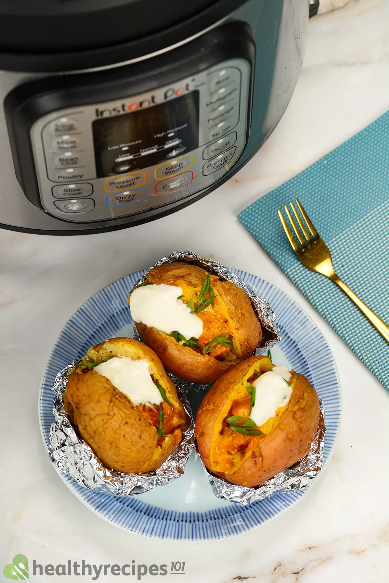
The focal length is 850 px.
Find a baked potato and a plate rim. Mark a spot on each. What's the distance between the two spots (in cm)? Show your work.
Baked potato: pixel (117, 410), depth ≈ 67.5 cm
Plate rim: pixel (210, 535), depth ≈ 73.7 cm
Difference across the image ≈ 13.9 cm
Depth difference = 73.7 − 67.5 = 6.2 cm
Total distance = √(difference across the image² + depth difference²) = √(13.9² + 6.2²) = 15.2 cm
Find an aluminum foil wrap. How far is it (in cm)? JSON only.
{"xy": [93, 466], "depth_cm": 68.7}
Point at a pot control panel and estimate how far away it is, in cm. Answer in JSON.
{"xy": [142, 145], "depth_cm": 61.5}
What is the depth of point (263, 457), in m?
0.676
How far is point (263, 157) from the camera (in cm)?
88.2
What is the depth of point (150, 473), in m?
0.713
